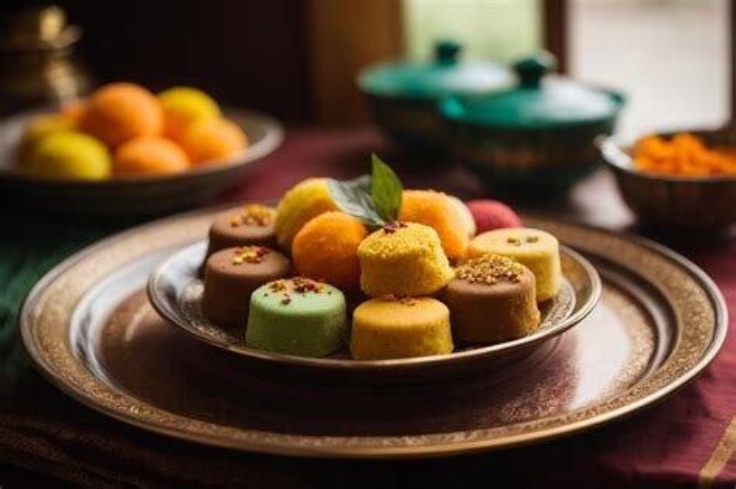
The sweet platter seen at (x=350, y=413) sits 33 in from the camera.
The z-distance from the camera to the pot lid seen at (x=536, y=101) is 46 in.
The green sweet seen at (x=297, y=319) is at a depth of 33 in.
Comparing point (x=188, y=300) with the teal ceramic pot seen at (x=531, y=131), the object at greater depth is the teal ceramic pot seen at (x=531, y=131).
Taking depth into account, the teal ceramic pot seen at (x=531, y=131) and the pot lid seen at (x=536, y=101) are 1 in apart.
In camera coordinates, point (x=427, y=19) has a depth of 56 in.
